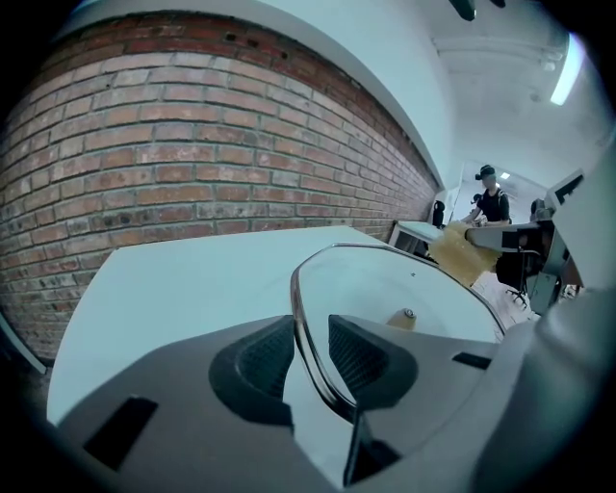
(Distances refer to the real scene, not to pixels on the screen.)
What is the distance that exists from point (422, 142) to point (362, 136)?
0.657m

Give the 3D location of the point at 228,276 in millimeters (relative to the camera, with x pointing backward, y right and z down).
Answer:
(-229, -141, 56)

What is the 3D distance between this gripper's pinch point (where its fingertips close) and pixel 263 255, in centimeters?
23.4

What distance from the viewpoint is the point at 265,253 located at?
32.1 cm

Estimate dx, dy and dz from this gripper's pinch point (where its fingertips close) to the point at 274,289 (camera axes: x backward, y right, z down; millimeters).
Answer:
(-117, -66, 20)

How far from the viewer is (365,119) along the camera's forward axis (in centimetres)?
58.6

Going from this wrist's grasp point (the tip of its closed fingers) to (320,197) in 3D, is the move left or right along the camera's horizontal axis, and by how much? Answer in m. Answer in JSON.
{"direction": "right", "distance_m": 0.035}

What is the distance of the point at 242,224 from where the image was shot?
0.481 m

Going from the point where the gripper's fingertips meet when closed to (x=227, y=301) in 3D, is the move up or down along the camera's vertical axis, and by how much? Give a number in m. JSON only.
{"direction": "down", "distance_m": 0.029}

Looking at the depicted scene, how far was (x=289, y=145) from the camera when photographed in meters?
0.457

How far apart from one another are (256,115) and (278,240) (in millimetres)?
403

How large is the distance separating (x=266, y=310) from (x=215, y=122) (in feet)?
1.631

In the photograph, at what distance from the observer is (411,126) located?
0.658 metres

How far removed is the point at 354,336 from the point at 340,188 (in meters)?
0.706

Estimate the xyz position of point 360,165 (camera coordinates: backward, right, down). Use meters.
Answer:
(-0.702, 0.268, -0.427)

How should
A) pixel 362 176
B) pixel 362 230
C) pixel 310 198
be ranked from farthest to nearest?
pixel 362 230, pixel 362 176, pixel 310 198

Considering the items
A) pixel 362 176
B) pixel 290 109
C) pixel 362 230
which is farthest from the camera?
pixel 362 230

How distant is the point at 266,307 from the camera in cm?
19.0

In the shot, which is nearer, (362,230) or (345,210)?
(345,210)

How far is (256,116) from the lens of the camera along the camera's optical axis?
0.352 metres

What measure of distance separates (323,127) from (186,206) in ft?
1.886

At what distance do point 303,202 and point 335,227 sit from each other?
17.0cm

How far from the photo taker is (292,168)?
1.653ft

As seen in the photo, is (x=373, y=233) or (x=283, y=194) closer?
(x=283, y=194)

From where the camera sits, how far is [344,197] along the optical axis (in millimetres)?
731

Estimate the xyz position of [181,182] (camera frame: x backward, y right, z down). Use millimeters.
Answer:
(-314, -366, -176)

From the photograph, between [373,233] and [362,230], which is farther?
[373,233]
